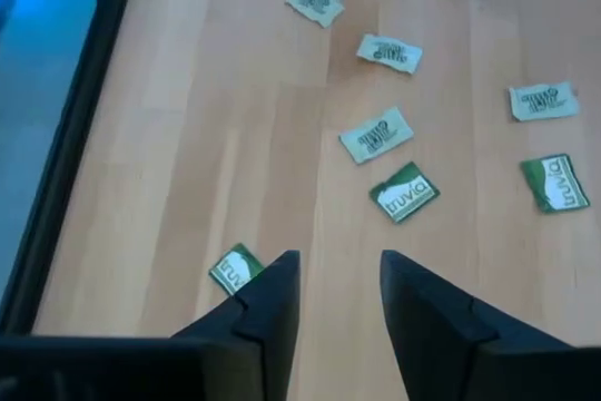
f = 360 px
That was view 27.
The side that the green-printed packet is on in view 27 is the right.
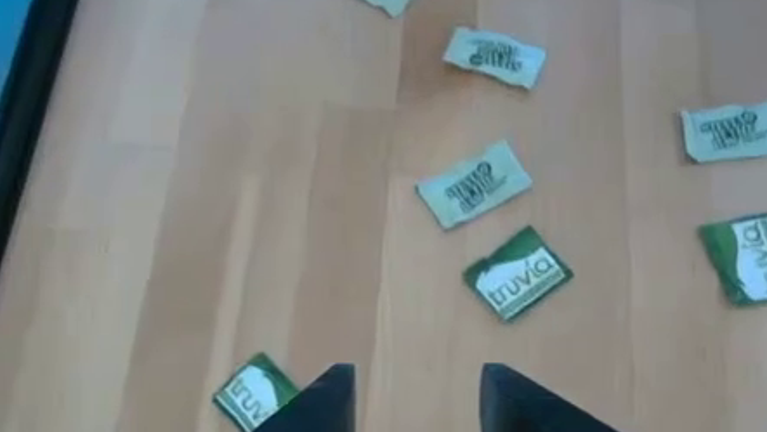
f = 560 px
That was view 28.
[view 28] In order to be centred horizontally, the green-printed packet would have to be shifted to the left.
